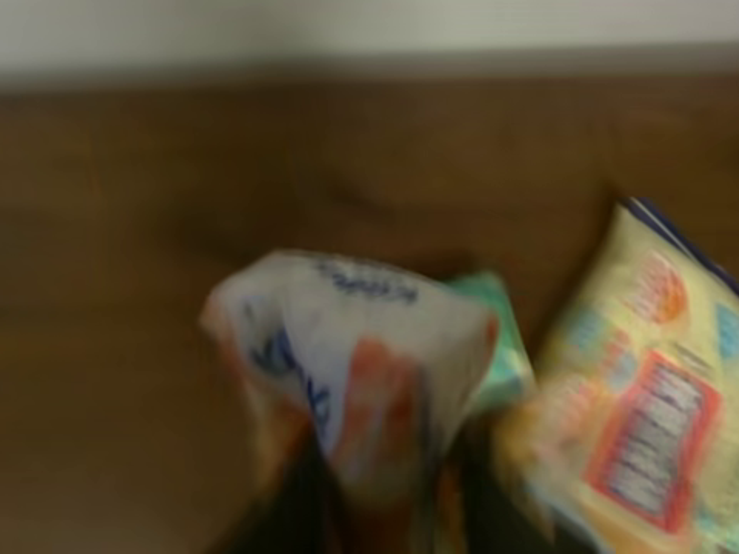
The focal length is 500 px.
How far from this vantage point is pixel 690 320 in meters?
0.27

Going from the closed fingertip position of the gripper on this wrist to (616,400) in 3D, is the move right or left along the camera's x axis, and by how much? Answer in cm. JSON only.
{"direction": "right", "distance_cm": 12.3}

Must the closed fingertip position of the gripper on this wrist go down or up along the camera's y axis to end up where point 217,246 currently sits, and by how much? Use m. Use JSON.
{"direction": "up", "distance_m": 0.049}

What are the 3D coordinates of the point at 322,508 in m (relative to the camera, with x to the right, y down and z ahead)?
(-0.007, 0.035, 0.075)

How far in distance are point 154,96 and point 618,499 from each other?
0.30m

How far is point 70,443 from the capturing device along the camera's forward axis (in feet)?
0.66

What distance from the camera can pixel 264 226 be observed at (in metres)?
0.25

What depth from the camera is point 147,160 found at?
0.24 m

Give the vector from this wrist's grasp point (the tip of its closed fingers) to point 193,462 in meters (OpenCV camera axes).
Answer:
(-0.076, 0.045, 0.119)

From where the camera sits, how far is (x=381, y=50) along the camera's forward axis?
28.3cm

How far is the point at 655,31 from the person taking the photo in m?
0.35

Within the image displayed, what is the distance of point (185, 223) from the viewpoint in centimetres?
23.7

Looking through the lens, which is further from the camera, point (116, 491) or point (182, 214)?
point (182, 214)

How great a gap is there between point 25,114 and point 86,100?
0.03 metres

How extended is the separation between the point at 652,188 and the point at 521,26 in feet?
0.46

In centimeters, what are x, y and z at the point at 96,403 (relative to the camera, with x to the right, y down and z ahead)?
(-11.3, 5.3, 20.8)

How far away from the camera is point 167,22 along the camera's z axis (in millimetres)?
223

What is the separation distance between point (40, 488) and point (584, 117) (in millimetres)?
361

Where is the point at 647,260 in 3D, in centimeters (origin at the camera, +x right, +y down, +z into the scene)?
(15.5, -0.9, 27.4)

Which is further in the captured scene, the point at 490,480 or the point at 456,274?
the point at 456,274

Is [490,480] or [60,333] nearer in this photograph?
[490,480]

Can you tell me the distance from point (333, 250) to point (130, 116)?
0.12m

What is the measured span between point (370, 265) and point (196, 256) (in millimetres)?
85

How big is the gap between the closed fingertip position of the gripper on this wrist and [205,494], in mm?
148

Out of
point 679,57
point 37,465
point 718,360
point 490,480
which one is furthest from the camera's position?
point 679,57

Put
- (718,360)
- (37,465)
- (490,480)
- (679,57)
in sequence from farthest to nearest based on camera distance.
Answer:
(679,57) > (718,360) > (37,465) > (490,480)

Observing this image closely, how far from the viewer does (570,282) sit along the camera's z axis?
11.59 inches
